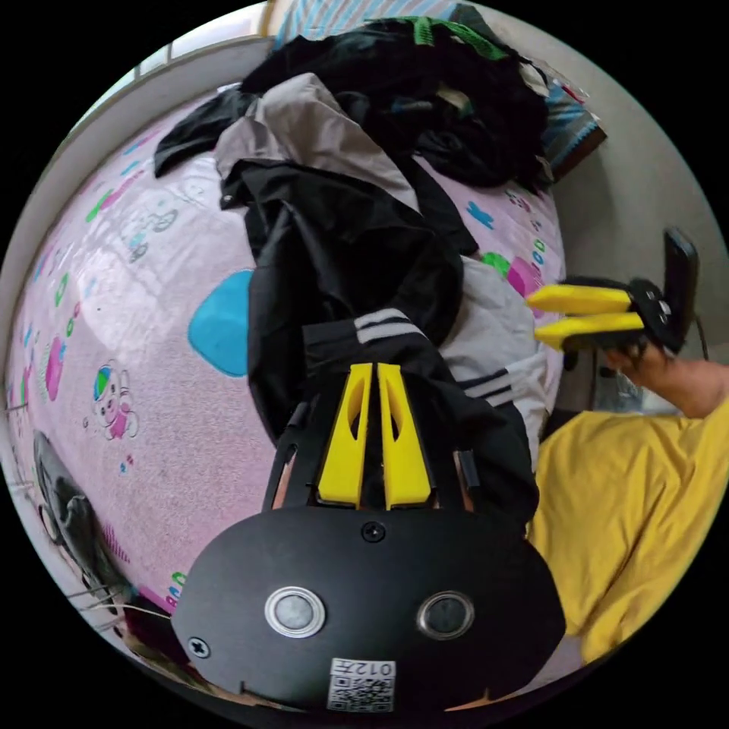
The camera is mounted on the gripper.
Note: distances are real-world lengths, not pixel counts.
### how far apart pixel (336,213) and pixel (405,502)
approximately 10.6 inches

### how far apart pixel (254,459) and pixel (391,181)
approximately 15.1 inches

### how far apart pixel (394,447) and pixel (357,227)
approximately 9.3 inches

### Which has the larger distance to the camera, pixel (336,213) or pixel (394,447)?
pixel (336,213)

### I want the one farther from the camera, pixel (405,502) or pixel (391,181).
pixel (391,181)

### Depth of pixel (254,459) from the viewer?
approximately 8.5 inches

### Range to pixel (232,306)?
approximately 9.3 inches

